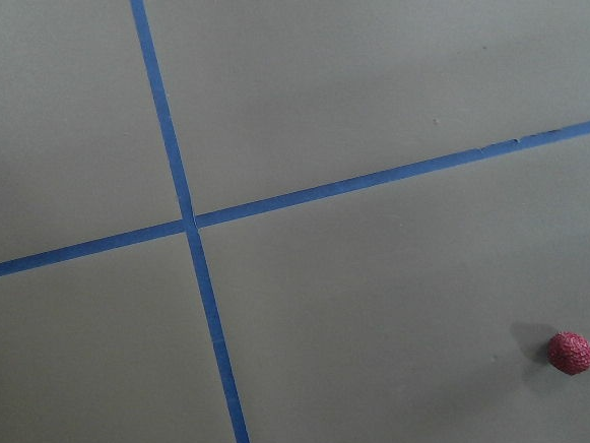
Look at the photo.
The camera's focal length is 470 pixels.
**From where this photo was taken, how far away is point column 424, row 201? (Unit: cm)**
About 37.4 cm.

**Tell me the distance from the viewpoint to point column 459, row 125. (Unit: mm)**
About 378 mm.

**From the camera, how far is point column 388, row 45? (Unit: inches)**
Depth: 14.8 in.

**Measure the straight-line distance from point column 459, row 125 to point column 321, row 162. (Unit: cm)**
That's roughly 11.4 cm.

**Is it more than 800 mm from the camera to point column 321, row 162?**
No

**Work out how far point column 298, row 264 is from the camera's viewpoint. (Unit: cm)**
It's about 36.6 cm away.

